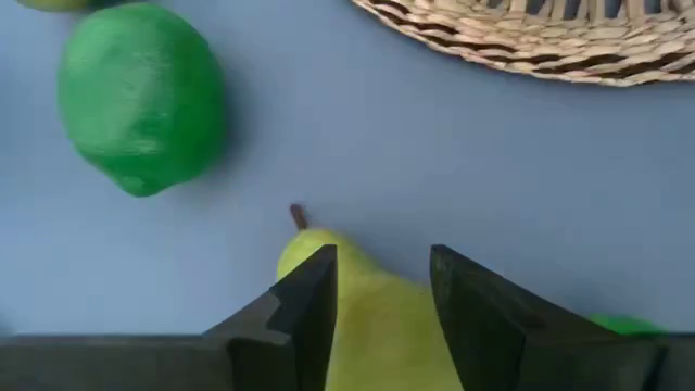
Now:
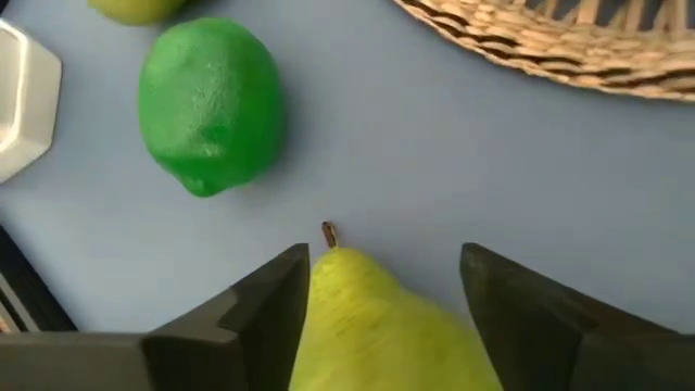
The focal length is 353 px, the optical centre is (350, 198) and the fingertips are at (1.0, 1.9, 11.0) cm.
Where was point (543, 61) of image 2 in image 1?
[481, 48]
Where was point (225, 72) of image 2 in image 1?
[157, 61]
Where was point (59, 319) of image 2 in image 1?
out of view
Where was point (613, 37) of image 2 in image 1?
[542, 25]
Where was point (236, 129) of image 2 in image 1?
[174, 123]
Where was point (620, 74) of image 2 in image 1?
[549, 60]
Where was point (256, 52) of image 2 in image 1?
[192, 40]
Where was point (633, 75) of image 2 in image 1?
[561, 61]
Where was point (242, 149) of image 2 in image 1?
[183, 144]
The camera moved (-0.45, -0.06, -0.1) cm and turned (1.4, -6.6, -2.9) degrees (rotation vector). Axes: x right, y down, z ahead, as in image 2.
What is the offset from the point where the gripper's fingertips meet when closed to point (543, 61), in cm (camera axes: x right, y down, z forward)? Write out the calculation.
Match in image 1: (481, 48)
Lens distortion: small
Corrected for the turn = (481, 48) rotated by (-1.4, 6.6, 2.9) degrees = (536, 59)
Shift in x = 536 - 543 = -7 px, too small to triangulate
Depth ~ 15.7 cm
Right of the camera ~ 8.7 cm
Down from the camera ~ -6.2 cm
Offset = (right, down, depth) - fingertips = (8.7, -6.2, 15.7) - (1.0, 1.9, 11.0) = (7.7, -8.1, 4.7) cm
Between the fingers? no
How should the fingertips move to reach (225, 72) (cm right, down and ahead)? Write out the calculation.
Match in image 1: (157, 61)
Lens distortion: small, but there's too little parallax to triangulate reliably
Depth ~ 15.6 cm
Right of the camera = (x - centre x) * depth / focal length = (225 - 350) * 15.6 / 353 = -5.5 cm
Down from the camera = (y - centre y) * depth / focal length = (72 - 198) * 15.6 / 353 = -5.6 cm
Offset = (right, down, depth) - fingertips = (-5.5, -5.6, 15.6) - (1.0, 1.9, 11.0) = (-6.5, -7.5, 4.6) cm
Between the fingers? no
